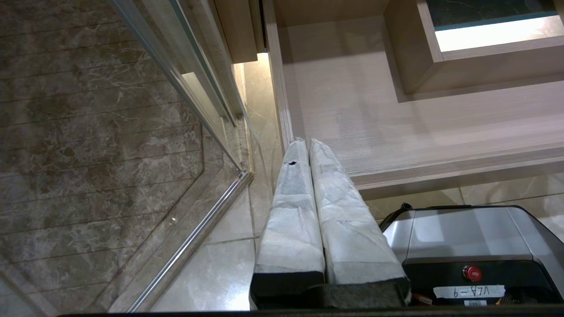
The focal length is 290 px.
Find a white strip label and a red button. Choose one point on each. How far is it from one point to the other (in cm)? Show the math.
White strip label: pixel (469, 292), depth ~ 51.9 cm
Red button: pixel (472, 273), depth ~ 51.5 cm
Gap across the image ~ 3.6 cm
Depth gap = 51.9 - 51.5 = 0.4 cm
Straight-line distance = sqrt(gap across the image**2 + depth gap**2) = sqrt(3.6**2 + 0.4**2) = 3.6 cm
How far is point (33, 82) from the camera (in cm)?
88.8
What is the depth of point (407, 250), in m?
0.530
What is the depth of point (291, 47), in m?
0.618
